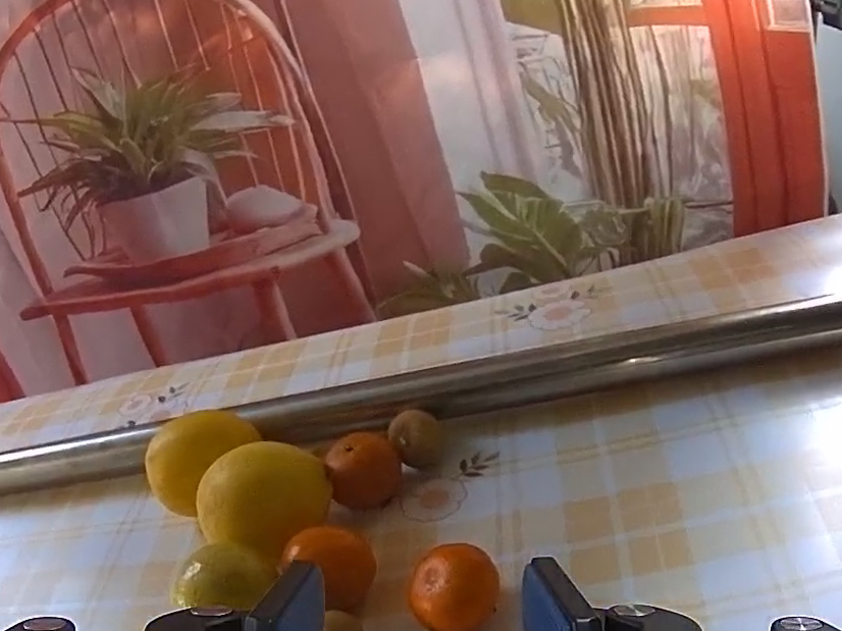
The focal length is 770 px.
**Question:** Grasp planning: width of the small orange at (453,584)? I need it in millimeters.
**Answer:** About 36 mm

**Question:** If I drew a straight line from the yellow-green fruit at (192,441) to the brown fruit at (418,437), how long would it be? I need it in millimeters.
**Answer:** About 111 mm

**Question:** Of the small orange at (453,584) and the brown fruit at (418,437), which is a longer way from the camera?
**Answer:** The brown fruit

